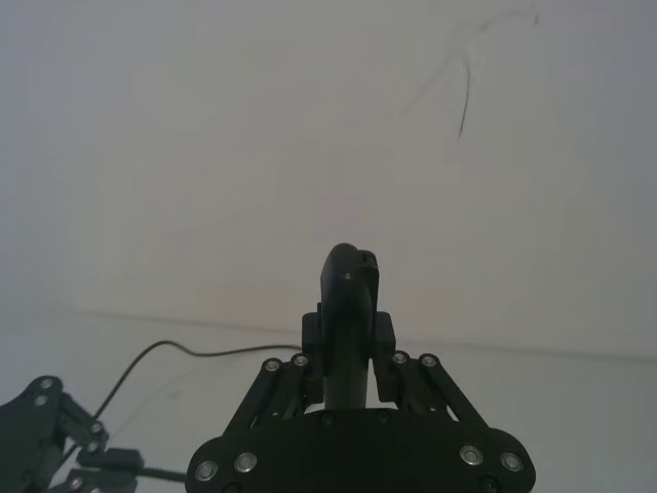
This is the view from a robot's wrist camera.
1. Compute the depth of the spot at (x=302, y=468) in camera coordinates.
9.6 centimeters
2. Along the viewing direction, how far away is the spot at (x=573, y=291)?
57.7 centimeters
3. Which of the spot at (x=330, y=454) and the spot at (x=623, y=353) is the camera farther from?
the spot at (x=623, y=353)
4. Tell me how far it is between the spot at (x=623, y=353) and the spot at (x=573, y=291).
13.0 centimeters
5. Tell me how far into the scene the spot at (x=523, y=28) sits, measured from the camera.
47.5 centimeters
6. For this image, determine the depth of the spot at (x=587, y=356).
60.5 centimeters
